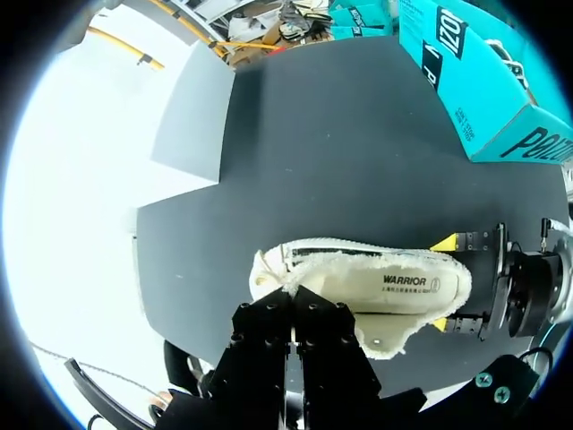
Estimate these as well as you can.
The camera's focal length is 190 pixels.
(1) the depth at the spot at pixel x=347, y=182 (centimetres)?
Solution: 23.4
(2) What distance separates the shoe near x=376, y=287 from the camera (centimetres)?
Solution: 17.4
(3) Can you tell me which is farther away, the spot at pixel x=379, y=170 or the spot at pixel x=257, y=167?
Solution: spot at pixel x=257, y=167
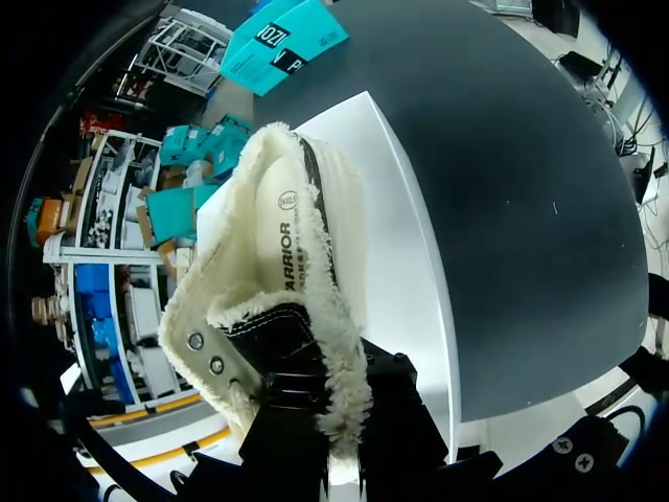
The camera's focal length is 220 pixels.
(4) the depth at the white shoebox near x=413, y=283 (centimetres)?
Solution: 13.4
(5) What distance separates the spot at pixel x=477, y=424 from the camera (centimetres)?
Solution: 20.3
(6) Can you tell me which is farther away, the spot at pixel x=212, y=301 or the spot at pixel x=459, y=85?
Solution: spot at pixel x=459, y=85
